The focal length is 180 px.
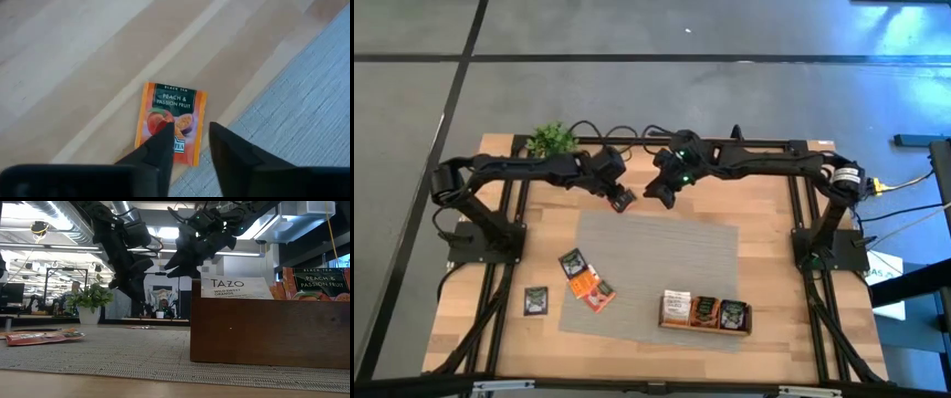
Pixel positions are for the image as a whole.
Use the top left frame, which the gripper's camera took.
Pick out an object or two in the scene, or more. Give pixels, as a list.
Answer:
- peach-and-passion-fruit tea sachet (170, 119)

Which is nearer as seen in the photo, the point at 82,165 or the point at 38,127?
the point at 82,165

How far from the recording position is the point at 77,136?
0.537 feet

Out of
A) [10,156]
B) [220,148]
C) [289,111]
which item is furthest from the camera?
[289,111]

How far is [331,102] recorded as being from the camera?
212 mm

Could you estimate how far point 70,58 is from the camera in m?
0.173

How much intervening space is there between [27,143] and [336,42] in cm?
36.7

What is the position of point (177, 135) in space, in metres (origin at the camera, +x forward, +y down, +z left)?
(0.086, 0.017, 0.000)

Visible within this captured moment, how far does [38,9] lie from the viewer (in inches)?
6.86

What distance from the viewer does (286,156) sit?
0.193m

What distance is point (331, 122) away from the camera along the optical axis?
0.683 feet

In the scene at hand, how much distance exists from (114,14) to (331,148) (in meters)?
0.286

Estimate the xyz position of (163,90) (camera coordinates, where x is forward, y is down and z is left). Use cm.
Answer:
(18.3, -1.0, 1.4)

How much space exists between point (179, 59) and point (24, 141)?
0.164m

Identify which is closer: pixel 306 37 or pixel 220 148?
pixel 220 148

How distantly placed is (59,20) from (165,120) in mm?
147

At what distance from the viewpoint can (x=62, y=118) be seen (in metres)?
0.164

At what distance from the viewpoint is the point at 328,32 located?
0.744 feet
